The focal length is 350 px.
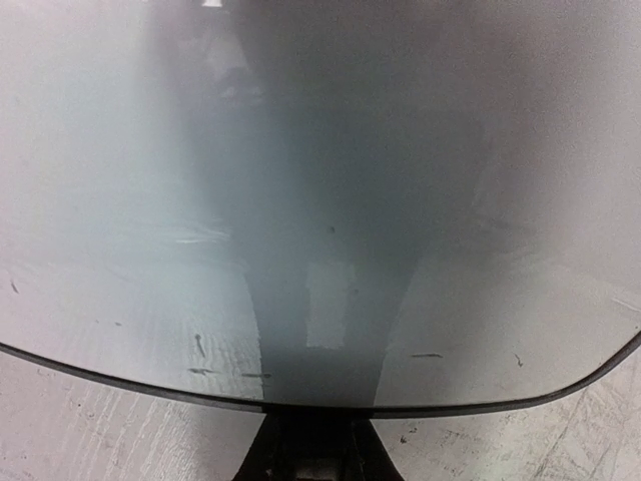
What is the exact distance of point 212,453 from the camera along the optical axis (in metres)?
0.10

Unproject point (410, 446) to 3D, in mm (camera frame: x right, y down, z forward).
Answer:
(33, 69, 100)

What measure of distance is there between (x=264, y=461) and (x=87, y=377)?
0.08m

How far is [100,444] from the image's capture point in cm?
9.3

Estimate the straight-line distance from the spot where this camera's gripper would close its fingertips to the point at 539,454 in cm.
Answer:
9.4

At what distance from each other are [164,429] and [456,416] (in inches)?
3.94

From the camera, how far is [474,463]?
9.8cm

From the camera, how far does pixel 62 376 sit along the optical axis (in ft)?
0.32

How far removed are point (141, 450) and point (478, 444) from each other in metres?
0.12

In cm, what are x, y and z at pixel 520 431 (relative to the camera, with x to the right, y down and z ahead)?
(7.9, 7.2, 10.1)

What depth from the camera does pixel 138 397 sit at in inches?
3.90

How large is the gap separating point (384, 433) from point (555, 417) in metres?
0.07

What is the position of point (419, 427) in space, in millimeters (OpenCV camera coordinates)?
(36, 63, 102)

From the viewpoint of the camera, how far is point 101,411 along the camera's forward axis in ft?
0.32

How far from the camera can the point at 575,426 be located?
0.333ft

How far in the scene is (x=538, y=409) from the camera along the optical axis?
10.4 cm

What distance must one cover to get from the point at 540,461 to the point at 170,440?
0.460 ft

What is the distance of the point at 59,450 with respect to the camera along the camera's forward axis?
0.295 ft
